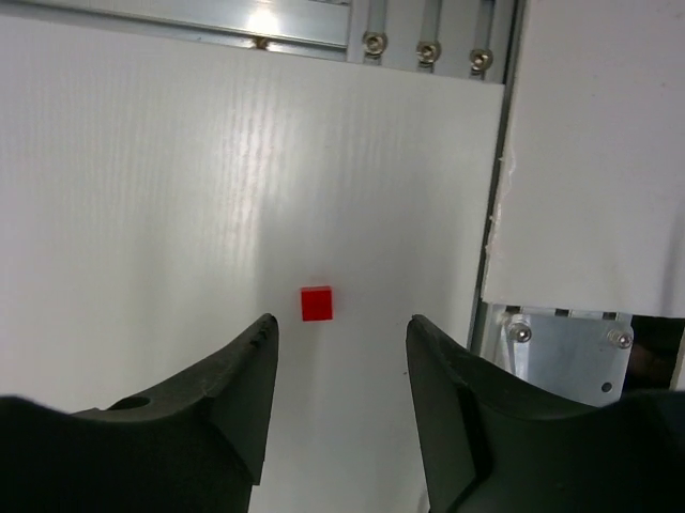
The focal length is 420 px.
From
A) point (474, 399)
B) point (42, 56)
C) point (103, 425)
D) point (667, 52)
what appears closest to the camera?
point (103, 425)

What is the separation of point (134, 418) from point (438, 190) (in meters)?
0.187

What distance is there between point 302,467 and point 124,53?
0.757ft

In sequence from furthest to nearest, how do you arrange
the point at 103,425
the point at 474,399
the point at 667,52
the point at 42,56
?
the point at 667,52 → the point at 42,56 → the point at 474,399 → the point at 103,425

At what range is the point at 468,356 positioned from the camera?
10.2 cm

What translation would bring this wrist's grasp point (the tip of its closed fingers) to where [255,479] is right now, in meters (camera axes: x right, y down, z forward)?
(-0.022, 0.033, -0.042)

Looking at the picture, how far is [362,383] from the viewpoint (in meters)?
0.232

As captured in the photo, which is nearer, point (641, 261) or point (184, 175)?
point (184, 175)

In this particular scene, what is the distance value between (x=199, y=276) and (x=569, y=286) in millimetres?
197

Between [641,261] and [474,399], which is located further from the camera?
[641,261]

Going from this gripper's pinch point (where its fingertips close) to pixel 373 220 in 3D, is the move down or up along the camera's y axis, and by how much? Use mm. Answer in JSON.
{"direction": "up", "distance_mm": 43}

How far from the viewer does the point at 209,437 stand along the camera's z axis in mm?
72

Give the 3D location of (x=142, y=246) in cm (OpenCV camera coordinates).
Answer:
(-10.2, -0.7, 20.8)

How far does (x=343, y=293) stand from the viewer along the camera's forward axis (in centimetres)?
22.3

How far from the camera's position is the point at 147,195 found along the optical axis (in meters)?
0.205

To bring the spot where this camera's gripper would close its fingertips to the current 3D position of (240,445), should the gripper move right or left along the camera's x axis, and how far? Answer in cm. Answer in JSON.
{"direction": "left", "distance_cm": 2.1}

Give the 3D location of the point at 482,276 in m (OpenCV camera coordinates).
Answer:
(0.074, 0.009, 0.232)

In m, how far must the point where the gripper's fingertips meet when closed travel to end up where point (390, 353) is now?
0.090

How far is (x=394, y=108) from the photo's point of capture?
21.1 centimetres

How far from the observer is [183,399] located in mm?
76

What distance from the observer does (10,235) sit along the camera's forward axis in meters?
0.200

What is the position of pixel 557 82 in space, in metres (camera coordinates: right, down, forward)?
(0.106, -0.090, 0.212)

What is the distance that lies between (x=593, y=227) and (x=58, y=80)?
276mm

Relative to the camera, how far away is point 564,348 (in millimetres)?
211

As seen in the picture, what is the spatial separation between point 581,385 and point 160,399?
0.211 m

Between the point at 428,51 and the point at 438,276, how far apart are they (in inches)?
4.74

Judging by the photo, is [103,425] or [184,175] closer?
[103,425]
